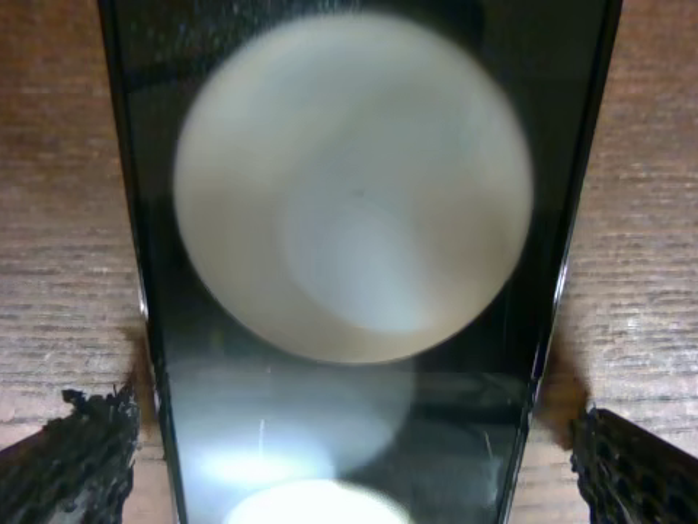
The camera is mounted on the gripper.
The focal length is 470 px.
From this vantage point, how far off is pixel (x=58, y=406)? A rough figure will do. Tell me briefly.

Looks like 10 cm.

Depth of pixel (x=35, y=482) from the viewer? A rough figure will do. Tell me briefly.

Maybe 7 cm.

Pixel (x=297, y=414) closer than pixel (x=463, y=124)?

No.

Is pixel (x=426, y=498) or is pixel (x=614, y=187) the farther one from the camera? Tell me briefly.

It would be pixel (x=426, y=498).

Is pixel (x=618, y=63) less than 10 cm away from where the picture was taken?

Yes.

What's the spatial distance between pixel (x=297, y=414) and pixel (x=426, y=498)? A rough figure will do. Tell me briefly.

Looks like 4 cm.

